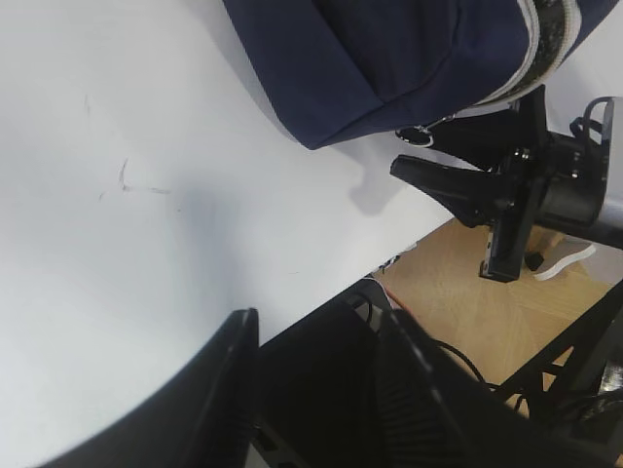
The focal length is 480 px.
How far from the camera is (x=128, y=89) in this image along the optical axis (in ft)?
1.006

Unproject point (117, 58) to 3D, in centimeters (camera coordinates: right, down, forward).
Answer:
(-12.3, -10.0, 30.4)

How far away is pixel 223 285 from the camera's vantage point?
338 mm

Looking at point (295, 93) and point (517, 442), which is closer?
point (517, 442)

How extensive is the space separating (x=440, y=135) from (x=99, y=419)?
294mm

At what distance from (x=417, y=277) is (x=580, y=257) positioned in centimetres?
52.4

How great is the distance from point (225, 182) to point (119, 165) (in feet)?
0.225

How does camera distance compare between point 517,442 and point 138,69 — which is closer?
point 517,442

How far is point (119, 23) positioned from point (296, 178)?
15.3 cm

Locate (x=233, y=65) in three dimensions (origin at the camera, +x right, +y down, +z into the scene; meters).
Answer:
(-0.054, -0.105, 0.332)

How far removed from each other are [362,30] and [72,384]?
28.3cm

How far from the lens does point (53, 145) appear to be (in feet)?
0.962

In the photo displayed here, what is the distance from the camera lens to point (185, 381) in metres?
0.084

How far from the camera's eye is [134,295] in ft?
1.050

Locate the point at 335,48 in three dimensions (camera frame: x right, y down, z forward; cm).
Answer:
(1.2, -8.7, 24.6)

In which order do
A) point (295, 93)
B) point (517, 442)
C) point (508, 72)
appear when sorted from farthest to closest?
point (295, 93) > point (508, 72) > point (517, 442)

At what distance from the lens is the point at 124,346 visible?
326 millimetres

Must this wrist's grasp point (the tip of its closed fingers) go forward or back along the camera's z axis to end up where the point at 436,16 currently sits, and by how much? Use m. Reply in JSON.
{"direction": "forward", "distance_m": 0.078}

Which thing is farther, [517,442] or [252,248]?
[252,248]

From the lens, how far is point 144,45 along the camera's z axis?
0.310 m

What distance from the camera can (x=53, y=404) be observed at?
31.4cm

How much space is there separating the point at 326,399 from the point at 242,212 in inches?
17.76

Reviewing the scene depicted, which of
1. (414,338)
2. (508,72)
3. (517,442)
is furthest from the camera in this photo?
(508,72)

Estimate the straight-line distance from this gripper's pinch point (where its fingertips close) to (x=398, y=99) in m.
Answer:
0.162

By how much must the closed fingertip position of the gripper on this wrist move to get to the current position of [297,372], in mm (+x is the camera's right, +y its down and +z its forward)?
(-23, 190, 567)

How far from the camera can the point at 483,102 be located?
0.810ft

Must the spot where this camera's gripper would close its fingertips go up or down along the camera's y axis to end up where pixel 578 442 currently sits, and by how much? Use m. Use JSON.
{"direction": "down", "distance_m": 0.209}
